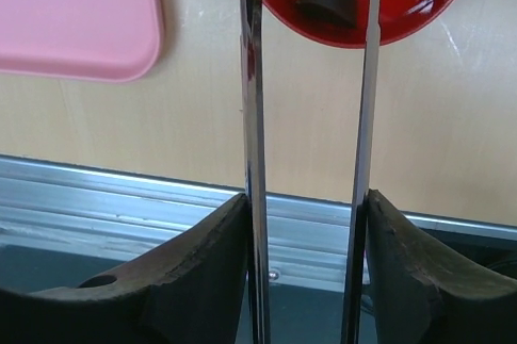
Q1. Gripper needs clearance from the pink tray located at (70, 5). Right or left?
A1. right

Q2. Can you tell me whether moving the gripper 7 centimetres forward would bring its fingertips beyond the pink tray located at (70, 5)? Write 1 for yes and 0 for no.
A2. 0

